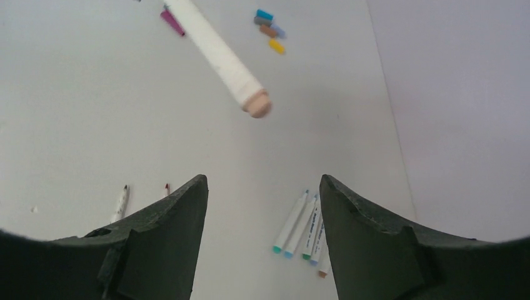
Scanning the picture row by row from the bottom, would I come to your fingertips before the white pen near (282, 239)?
No.
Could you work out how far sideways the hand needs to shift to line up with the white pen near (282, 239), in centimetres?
Maybe 2.4 centimetres to the right.
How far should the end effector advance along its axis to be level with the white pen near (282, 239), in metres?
Around 0.066 metres to go.
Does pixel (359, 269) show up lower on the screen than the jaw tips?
Yes.
